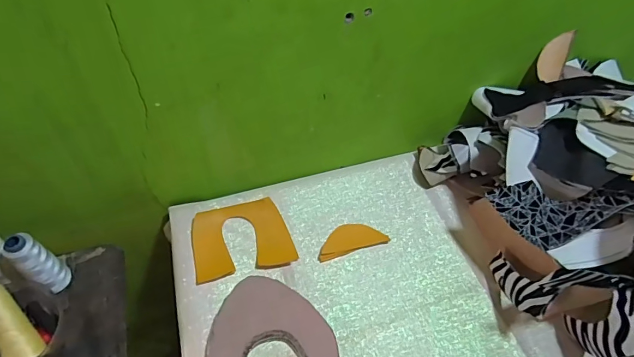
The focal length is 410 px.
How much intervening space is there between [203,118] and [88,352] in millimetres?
346

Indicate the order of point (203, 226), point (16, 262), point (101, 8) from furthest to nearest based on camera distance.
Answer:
point (203, 226) → point (16, 262) → point (101, 8)

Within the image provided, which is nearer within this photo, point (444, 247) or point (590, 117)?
point (590, 117)

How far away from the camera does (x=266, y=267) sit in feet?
2.015

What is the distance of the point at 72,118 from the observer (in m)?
0.514

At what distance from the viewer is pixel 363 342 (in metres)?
0.550

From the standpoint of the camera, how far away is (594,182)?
19.02 inches

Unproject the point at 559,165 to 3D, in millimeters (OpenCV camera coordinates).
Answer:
(302, -16, 512)

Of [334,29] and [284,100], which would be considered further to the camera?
[284,100]

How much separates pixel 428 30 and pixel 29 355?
652mm

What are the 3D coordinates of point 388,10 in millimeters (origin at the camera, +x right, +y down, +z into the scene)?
(90, -214, 523)

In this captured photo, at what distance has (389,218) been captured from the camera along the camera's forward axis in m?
0.674

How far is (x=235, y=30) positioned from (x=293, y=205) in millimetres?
299

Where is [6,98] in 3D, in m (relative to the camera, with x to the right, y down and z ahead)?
(-0.355, -0.091, 0.471)

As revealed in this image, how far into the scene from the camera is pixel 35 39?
1.409 feet

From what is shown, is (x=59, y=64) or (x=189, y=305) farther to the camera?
(x=189, y=305)

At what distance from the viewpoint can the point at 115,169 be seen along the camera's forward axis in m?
0.595

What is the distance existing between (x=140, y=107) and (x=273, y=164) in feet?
0.751

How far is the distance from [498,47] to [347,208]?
39.5cm

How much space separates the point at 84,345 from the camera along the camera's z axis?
55.0cm

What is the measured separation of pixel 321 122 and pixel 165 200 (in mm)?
285

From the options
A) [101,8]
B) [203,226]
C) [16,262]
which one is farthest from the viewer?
[203,226]

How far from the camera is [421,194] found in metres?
0.702
